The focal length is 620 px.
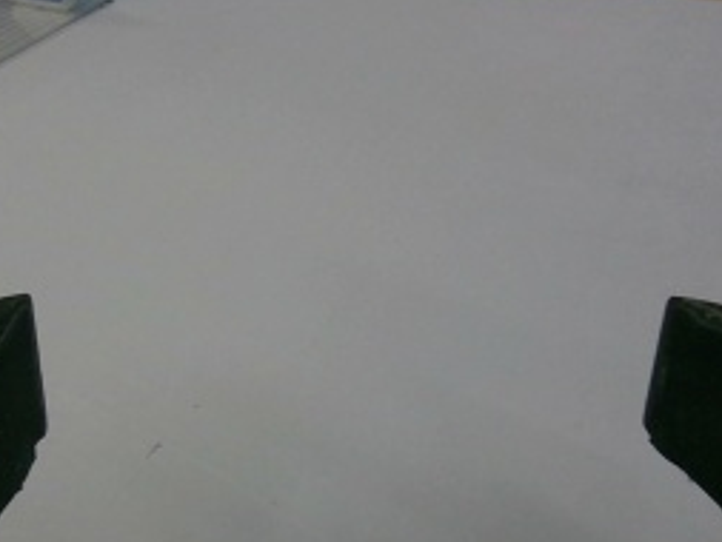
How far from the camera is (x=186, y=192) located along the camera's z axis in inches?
10.89

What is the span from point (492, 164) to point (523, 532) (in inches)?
6.47

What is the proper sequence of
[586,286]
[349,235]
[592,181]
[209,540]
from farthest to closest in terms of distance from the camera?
[592,181] → [349,235] → [586,286] → [209,540]

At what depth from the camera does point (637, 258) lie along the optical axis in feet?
0.792

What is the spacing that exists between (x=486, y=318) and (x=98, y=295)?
14.5 centimetres

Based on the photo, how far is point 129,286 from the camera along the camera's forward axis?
0.234 m

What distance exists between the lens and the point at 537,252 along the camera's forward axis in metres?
0.244

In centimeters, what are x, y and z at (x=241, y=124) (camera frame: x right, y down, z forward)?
(-6.2, -7.6, 31.5)

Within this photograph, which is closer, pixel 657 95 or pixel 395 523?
pixel 395 523

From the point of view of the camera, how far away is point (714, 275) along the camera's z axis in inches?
9.24

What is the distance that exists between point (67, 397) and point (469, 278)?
0.487 ft

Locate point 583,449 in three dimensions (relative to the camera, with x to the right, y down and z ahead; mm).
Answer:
(63, 51, 187)

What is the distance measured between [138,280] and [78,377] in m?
0.048

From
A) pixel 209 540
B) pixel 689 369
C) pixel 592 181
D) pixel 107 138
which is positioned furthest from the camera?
pixel 107 138

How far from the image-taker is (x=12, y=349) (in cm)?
7.4

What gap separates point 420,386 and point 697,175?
160mm

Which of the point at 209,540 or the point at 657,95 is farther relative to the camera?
the point at 657,95

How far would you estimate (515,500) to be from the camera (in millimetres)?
175

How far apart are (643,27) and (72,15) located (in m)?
0.371

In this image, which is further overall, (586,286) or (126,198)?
(126,198)

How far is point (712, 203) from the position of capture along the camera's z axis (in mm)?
262

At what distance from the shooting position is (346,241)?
25.1cm

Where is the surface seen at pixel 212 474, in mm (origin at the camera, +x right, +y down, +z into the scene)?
(-44, 61, 180)
